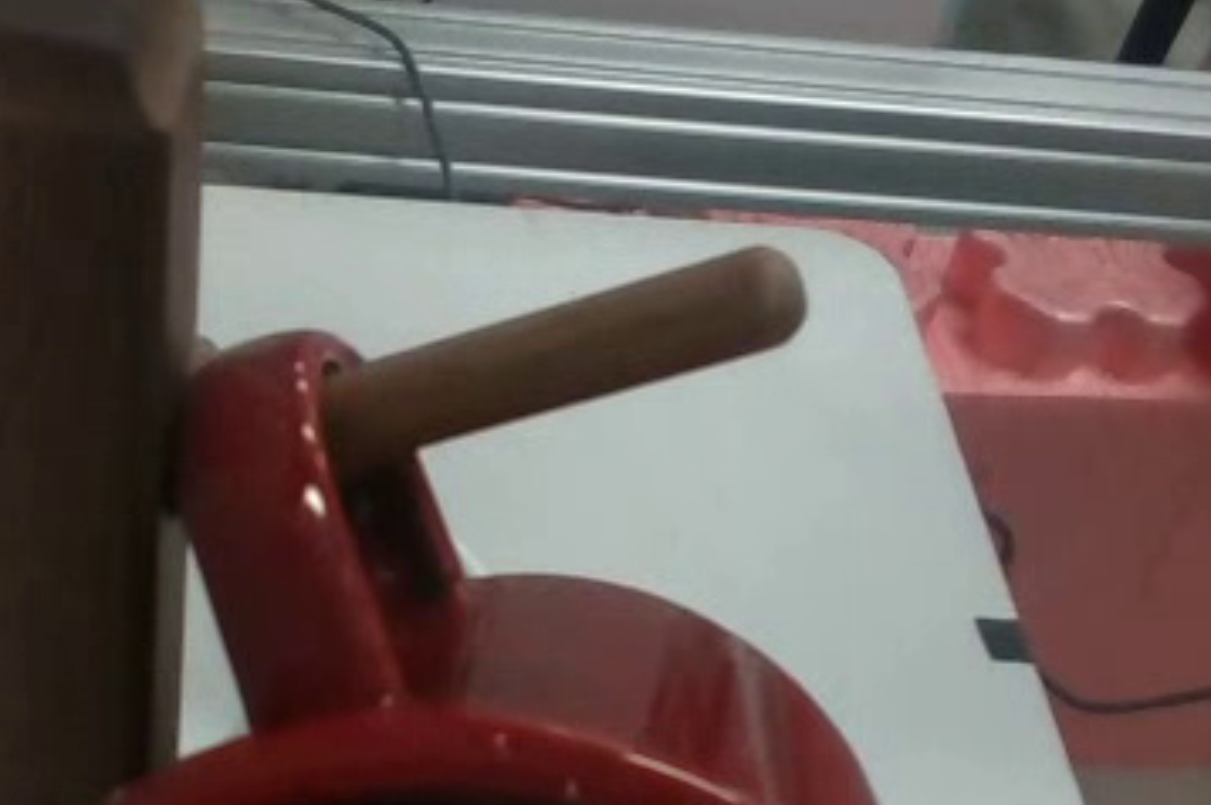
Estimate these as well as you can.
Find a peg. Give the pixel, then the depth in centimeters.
(x=586, y=353), 18.3 cm
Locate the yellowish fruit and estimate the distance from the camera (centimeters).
No yellowish fruit in view
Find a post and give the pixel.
(x=42, y=417)
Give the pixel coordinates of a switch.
Can't see any switch
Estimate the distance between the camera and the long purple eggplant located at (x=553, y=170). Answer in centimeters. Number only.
Not in this picture
